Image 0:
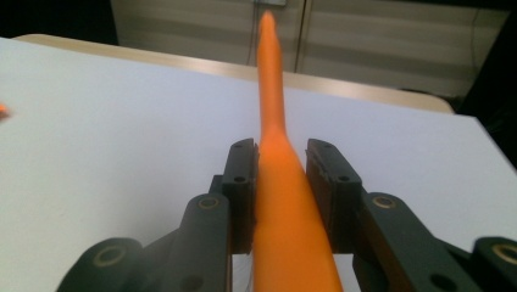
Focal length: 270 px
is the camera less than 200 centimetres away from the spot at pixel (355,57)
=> Yes
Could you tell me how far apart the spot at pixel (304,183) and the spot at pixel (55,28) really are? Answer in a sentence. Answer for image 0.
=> It's about 122.6 centimetres.
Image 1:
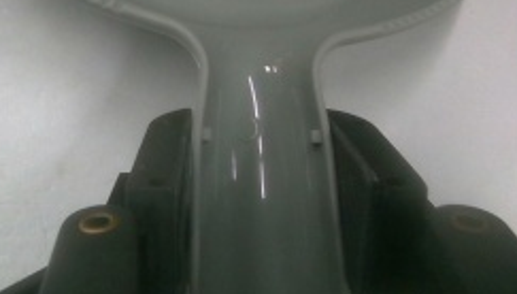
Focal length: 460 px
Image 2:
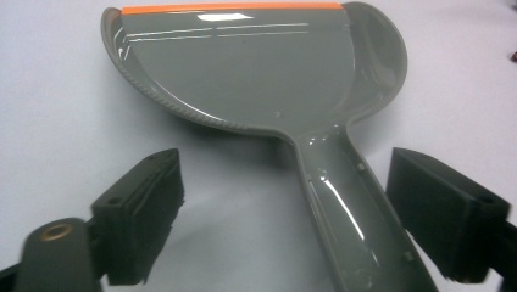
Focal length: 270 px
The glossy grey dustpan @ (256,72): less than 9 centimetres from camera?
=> No
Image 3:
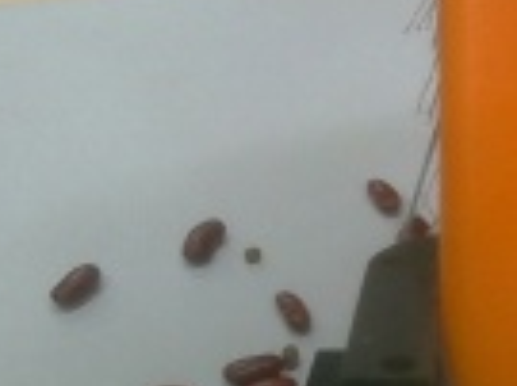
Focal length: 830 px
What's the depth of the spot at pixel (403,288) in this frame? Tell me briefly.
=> Estimated at 9.1 centimetres.
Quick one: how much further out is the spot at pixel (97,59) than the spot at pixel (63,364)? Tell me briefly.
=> Roughly 12.4 centimetres.
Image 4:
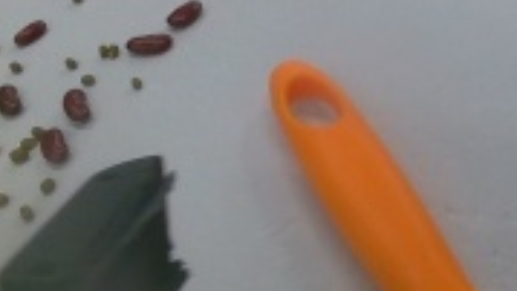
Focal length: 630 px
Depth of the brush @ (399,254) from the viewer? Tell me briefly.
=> Approximately 15.6 centimetres.
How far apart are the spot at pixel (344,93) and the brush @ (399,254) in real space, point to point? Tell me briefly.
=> Best guess: 7.3 centimetres.
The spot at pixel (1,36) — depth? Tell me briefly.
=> Approximately 26.5 centimetres.
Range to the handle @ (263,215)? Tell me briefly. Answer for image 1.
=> 8.0 centimetres from the camera.
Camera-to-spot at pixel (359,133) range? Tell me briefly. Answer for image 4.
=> About 18.3 centimetres.
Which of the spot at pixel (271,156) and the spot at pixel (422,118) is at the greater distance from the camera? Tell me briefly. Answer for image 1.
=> Probably the spot at pixel (422,118).
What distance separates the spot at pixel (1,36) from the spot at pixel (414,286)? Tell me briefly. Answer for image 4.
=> Close to 19.9 centimetres.
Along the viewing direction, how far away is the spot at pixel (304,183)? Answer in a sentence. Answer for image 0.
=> That's 9.4 centimetres.
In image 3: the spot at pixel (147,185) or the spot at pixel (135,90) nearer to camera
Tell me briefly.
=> Closer: the spot at pixel (147,185)
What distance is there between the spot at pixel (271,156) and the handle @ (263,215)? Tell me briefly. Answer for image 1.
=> roughly 1.1 centimetres
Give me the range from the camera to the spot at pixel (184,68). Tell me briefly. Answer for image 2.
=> 16.7 centimetres, roughly.
